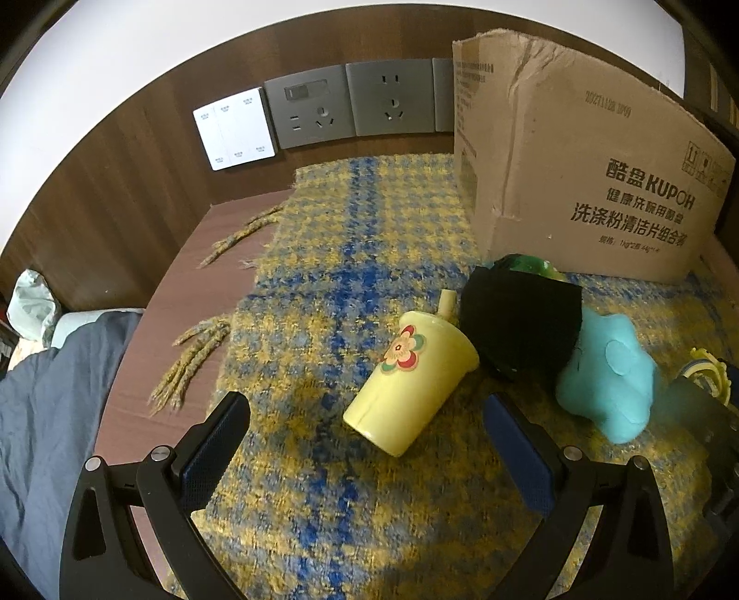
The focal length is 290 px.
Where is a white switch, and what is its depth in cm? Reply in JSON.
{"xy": [233, 129], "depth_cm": 24.0}
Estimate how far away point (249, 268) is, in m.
0.228
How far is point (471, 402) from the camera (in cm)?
12.7
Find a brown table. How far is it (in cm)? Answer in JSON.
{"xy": [185, 286], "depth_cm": 22.8}
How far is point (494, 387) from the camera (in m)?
0.130
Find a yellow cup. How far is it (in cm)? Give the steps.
Location: (411, 381)
Edges: (360, 434), (453, 324)
Size in the image = √((453 - 360)² + (434 - 324)²) = 144 px
True size ≈ 5.7 cm
Distance from the camera = focal length × true size / size in the image = 290 × 5.7 / 144 = 11.5 cm
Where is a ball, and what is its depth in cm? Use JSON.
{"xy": [520, 319], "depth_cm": 10.1}
